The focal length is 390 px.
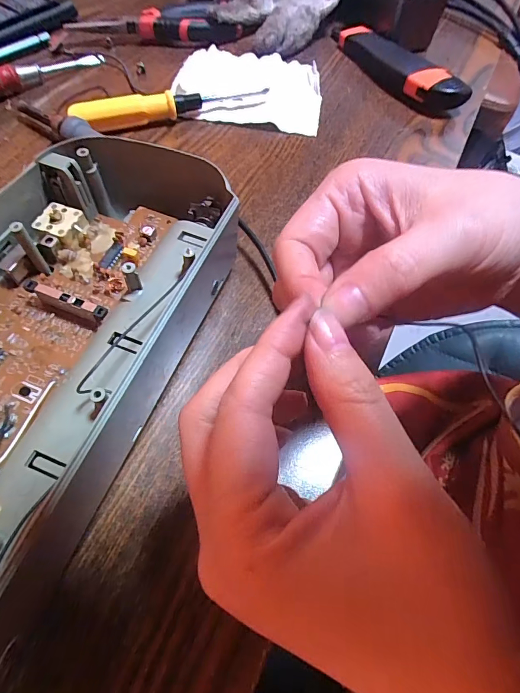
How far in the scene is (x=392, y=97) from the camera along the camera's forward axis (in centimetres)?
36.2

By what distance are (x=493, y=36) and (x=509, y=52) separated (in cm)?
3.0

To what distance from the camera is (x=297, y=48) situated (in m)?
0.382

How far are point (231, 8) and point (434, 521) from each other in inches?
18.53

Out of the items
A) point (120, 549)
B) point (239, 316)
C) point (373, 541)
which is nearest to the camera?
point (373, 541)

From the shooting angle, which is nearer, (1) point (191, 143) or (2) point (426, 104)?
(1) point (191, 143)

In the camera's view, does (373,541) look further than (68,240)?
No

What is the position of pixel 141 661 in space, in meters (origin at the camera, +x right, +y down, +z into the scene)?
(-0.048, 0.127, 0.154)

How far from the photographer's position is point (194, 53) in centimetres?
37.4

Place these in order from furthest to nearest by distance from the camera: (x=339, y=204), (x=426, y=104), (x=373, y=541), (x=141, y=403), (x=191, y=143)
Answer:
(x=426, y=104) → (x=191, y=143) → (x=141, y=403) → (x=339, y=204) → (x=373, y=541)

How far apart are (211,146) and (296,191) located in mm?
82

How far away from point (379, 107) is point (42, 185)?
0.290 metres

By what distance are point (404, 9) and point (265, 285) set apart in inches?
12.43

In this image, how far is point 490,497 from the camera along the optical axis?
28.1cm

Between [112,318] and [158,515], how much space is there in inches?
3.77

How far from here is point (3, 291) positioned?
8.18 inches

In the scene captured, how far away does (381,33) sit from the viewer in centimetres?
38.6

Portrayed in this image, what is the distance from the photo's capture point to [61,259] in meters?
0.215

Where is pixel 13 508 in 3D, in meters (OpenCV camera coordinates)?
(-0.091, 0.060, 0.141)

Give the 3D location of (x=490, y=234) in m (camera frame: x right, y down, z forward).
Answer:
(0.073, -0.036, 0.127)

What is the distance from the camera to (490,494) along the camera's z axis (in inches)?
11.11

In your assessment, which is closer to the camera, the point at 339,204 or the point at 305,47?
the point at 339,204

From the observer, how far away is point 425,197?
0.139 metres
